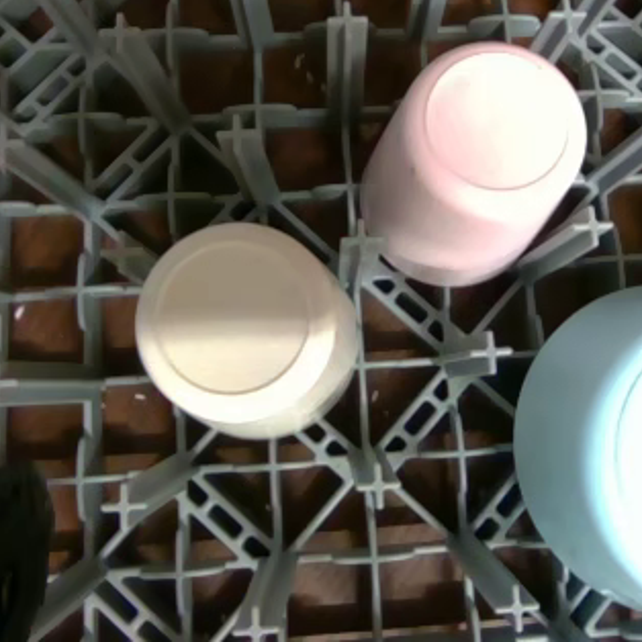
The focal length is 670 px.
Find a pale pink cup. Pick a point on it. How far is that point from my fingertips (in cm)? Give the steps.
Where the fingertips would meet: at (364, 514), depth ≈ 9.5 cm
Pale pink cup: at (479, 154), depth ≈ 20.1 cm
Ahead = object depth - fingertip depth = 20.1 - 9.5 = 10.6 cm
Right of the fingertips ≈ 3.5 cm
Down from the fingertips ≈ -7.0 cm
Straight-line distance = √(ahead² + right² + down²) = √(10.6² + 3.5² + (-7.0)²) = 13.2 cm
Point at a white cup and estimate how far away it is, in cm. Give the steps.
Position in the image: (246, 332)
Edges: (175, 403), (318, 260)
Size in pixels = √((318 - 175)² + (403 - 260)²) = 202 px
Physical size ≈ 5.7 cm
Depth = focal length × physical size / size in pixels = 670 × 5.7 / 202 = 18.9 cm
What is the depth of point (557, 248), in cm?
24.9
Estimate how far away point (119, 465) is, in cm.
28.1
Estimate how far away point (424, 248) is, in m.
0.24
